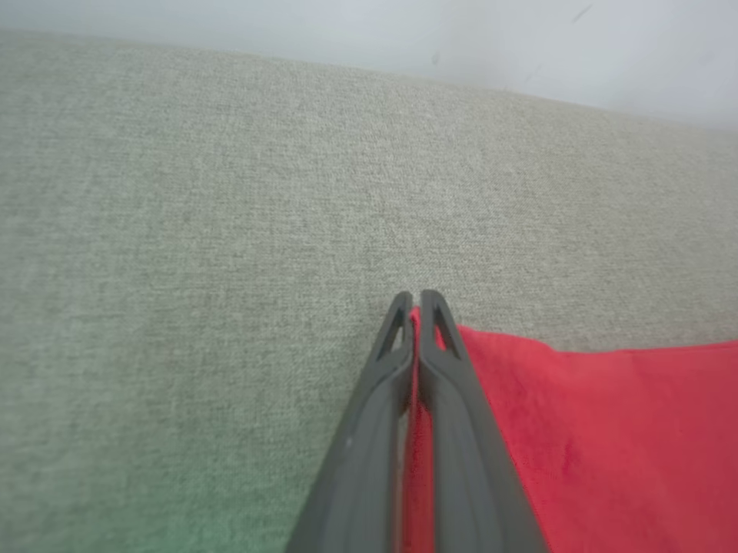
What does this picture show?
A gripper's two dark grey fingers are at a piece of red fabric, with a grey-beige textured surface around it.
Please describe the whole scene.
Two dark grey gripper fingers reach up from the bottom of the view, with their tips close together and some red fabric showing between them. More of the red fabric spreads out to the lower right. Behind it is a plain, textured grey-beige surface, with a paler area along the top.
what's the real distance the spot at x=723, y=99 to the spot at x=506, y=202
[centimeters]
~49.2 cm
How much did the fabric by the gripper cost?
The photo can't tell me its price.
